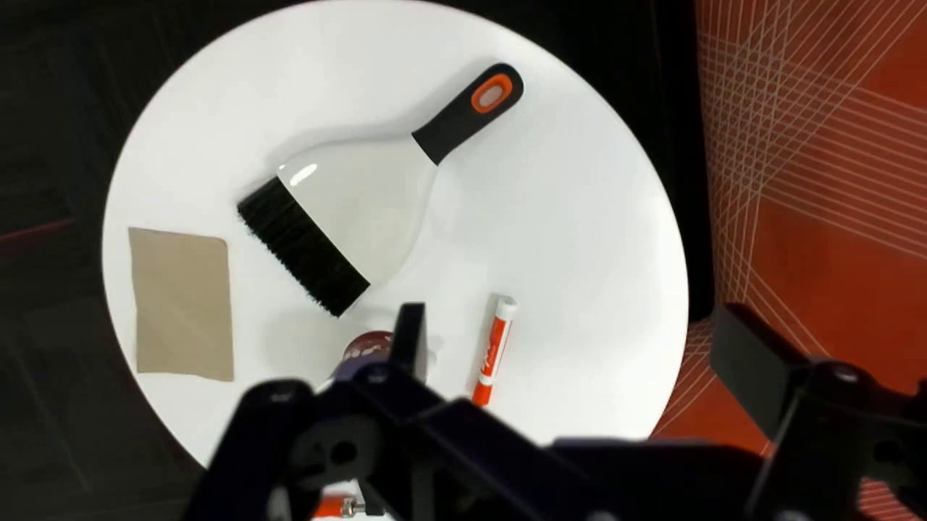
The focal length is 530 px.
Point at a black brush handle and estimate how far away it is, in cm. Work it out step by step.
Location: (478, 106)
Edge pixels: (423, 149), (517, 73)
Size in the image = √((517 - 423)² + (149 - 73)²) = 121 px
True size ≈ 10.2 cm
Depth = focal length · true size / size in the image = 530 · 10.2 / 121 = 44.7 cm
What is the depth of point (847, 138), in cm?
70.0
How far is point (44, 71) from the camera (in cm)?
125.2
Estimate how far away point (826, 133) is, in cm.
70.3
